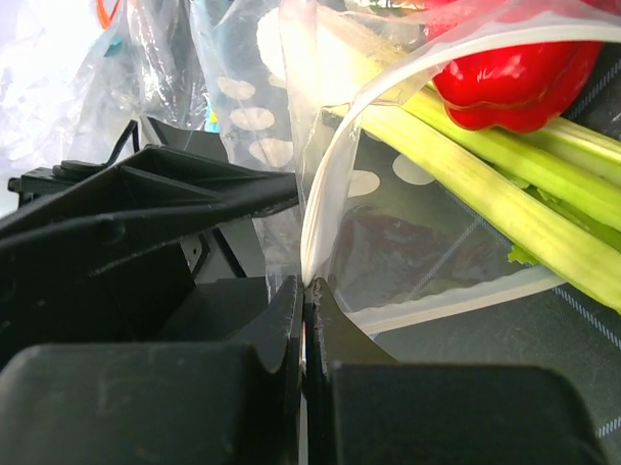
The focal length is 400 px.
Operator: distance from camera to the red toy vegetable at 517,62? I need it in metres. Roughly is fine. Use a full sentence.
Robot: The red toy vegetable at 517,62 has a depth from the camera of 0.14m.
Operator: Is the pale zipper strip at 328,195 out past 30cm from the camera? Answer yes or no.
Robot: No
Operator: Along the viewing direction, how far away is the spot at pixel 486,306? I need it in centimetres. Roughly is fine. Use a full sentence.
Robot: Seen from the camera, the spot at pixel 486,306 lies at a depth of 21cm.
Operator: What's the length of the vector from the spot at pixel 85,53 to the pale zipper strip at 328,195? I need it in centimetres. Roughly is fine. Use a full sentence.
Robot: As the crow flies, the spot at pixel 85,53 to the pale zipper strip at 328,195 is 34cm.
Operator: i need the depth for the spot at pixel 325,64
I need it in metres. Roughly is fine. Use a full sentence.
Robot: In this image, the depth of the spot at pixel 325,64 is roughly 0.20m.
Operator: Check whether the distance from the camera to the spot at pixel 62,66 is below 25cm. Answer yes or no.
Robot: No
